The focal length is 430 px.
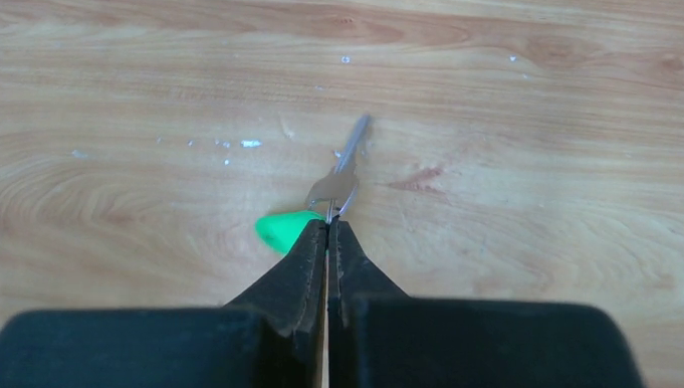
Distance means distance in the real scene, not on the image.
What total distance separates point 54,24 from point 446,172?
0.602 ft

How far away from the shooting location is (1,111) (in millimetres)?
187

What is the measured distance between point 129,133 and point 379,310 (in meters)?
0.184

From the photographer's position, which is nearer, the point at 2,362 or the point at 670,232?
the point at 2,362

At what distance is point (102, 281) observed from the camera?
0.636 feet

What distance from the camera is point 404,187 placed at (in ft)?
0.605

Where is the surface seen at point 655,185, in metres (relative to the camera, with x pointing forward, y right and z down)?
(0.181, 0.129, -0.004)

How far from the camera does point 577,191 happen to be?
18.2 centimetres

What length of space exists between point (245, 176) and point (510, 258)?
119 mm

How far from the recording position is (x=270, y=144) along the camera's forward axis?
0.185 meters

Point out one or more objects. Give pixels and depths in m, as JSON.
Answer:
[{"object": "keys", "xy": [344, 168], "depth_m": 0.184}, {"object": "green tag", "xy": [282, 229], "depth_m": 0.183}]

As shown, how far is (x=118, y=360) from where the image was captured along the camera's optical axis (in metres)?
0.032

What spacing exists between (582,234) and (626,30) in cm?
8.5

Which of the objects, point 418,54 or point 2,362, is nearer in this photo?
point 2,362

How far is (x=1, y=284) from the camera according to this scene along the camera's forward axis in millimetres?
196

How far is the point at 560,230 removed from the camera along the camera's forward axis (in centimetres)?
18.4

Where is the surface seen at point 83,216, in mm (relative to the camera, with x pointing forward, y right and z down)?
(191, -117, 10)
